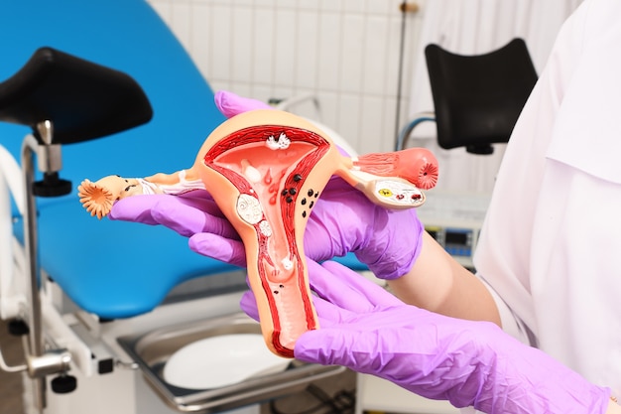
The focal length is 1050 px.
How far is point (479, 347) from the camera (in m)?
0.59
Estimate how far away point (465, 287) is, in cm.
72.0
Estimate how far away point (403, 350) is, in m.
0.57
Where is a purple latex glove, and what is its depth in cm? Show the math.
Position in the image: (320, 234)
Opposite edges: (118, 202), (419, 237)
Apparent size = sqrt((419 - 118)**2 + (237 - 202)**2) = 303 px
Actual size ~ 18.5 cm
Distance from the camera = focal length * actual size / apparent size = 1050 * 18.5 / 303 = 64.1 cm
